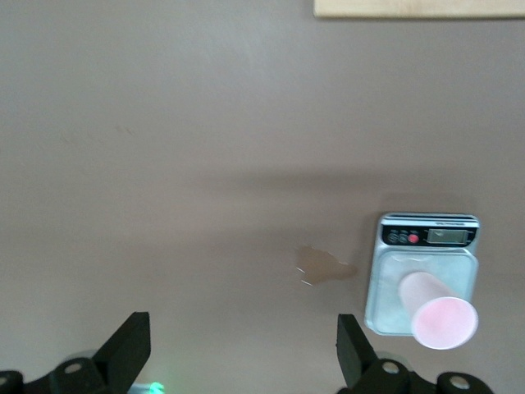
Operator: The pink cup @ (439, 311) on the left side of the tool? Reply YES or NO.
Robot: NO
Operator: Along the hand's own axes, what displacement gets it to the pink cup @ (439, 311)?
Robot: right 226 mm, down 94 mm, forward 219 mm
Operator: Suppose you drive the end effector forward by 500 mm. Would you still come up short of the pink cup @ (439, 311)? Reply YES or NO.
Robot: NO
